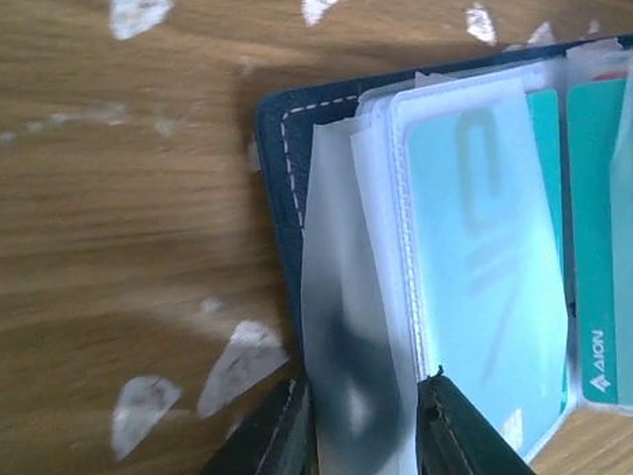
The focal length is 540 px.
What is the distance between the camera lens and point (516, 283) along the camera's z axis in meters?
0.11

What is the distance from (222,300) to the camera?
0.09m

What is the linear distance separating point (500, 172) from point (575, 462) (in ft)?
0.38

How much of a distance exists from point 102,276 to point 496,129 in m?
0.07

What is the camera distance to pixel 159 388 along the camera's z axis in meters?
0.09

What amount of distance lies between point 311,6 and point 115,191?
1.73 inches

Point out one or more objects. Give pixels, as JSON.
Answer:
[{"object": "clear sleeve leaf", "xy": [341, 241]}]

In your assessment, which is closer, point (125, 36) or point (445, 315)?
point (125, 36)

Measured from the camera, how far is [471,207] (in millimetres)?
98

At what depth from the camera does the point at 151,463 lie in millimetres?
86

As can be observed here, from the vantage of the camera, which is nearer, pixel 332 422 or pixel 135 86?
pixel 135 86

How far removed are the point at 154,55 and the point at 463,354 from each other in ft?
0.25

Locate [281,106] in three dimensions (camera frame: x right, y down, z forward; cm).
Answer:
(-0.5, -2.0, 8.4)

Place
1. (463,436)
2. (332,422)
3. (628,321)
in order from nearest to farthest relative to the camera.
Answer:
(463,436) → (332,422) → (628,321)

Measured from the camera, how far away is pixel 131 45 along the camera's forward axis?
0.07 m

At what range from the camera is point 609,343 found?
12.7 centimetres

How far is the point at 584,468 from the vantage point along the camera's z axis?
169 millimetres

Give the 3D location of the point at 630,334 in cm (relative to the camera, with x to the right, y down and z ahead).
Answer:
(7.6, 2.3, 12.3)
